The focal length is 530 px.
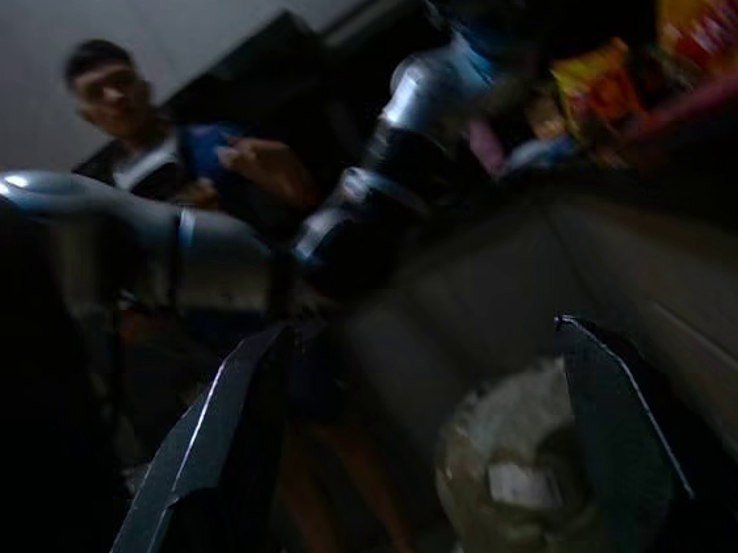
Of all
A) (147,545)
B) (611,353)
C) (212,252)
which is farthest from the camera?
(212,252)

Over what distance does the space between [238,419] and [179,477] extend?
0.037 feet

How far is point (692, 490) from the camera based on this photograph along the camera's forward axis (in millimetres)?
66

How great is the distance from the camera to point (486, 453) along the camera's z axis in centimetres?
92.0

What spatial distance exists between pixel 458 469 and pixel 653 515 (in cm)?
94.7

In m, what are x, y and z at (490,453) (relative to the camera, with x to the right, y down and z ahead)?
(0.211, 0.305, 0.916)

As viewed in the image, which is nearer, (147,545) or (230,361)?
(147,545)

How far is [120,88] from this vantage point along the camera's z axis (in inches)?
40.63

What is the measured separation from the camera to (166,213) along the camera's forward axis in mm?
356

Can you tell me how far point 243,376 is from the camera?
0.085m

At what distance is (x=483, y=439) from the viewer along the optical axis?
0.932 metres

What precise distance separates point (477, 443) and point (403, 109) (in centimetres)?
72.3

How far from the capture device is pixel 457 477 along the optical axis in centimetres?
95.7

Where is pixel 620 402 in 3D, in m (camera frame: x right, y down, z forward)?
(0.040, 0.020, 0.083)

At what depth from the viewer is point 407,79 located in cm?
36.8

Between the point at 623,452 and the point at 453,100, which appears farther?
the point at 453,100

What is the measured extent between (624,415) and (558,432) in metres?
0.868

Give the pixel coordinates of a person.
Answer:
(135,122)
